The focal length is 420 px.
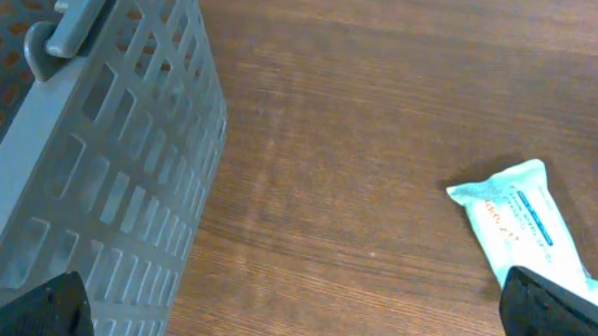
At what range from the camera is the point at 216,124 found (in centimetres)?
39.2

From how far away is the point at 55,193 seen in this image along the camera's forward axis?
0.557ft

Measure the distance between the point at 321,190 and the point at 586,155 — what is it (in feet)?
0.821

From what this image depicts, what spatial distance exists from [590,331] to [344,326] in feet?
1.018

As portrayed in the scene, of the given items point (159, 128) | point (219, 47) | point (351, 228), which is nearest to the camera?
point (159, 128)

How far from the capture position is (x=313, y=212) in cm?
40.1

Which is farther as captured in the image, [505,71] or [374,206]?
[505,71]

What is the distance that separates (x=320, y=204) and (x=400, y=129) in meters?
0.112

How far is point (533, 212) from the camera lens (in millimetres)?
342

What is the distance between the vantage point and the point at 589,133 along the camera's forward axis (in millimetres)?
397

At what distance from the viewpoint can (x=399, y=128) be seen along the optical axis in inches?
16.67

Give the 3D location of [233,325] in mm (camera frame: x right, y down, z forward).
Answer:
(-57, 136, 373)

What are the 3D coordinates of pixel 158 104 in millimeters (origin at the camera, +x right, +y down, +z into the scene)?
(-85, -39, 252)

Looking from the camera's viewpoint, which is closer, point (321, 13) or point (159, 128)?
point (159, 128)

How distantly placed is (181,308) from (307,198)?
0.151 metres

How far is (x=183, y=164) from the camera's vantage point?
327 mm

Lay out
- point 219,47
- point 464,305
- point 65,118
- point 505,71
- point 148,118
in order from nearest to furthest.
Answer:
point 65,118, point 148,118, point 464,305, point 505,71, point 219,47

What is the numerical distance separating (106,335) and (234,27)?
36.9cm

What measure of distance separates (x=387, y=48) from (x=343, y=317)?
0.285 meters

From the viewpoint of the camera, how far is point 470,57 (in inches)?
17.49

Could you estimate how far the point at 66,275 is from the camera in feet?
0.294

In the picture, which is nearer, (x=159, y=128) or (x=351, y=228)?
(x=159, y=128)

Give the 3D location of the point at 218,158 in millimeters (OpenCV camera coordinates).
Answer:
(-82, -10, 425)
